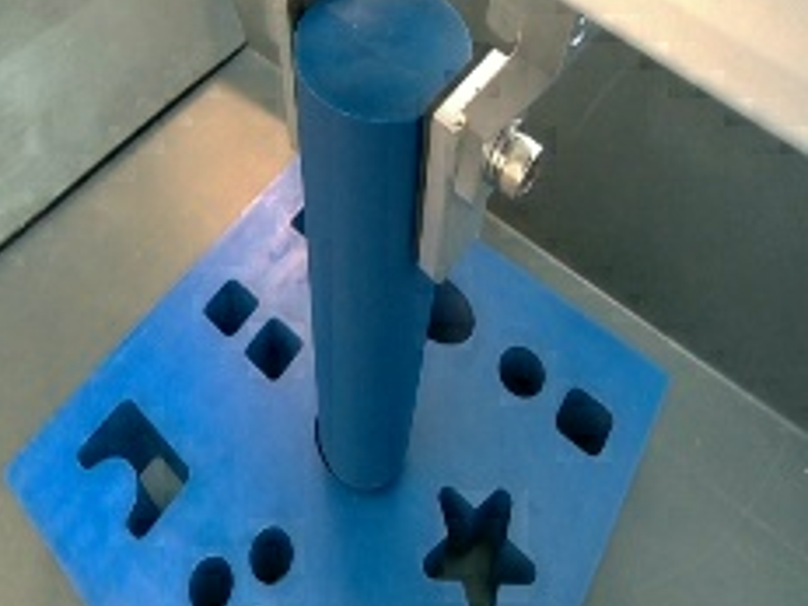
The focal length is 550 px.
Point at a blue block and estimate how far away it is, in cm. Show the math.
Pixel: (183, 492)
Opposite edges: (82, 386), (581, 599)
Size in the image = sqrt((581 - 82)^2 + (599 - 386)^2) = 543 px
Real size ≈ 23.7 cm
Depth = focal length * real size / size in the image = 550 * 23.7 / 543 = 24.0 cm
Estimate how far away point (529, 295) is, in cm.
28.7
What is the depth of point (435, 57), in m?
0.12
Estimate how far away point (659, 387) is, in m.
0.26
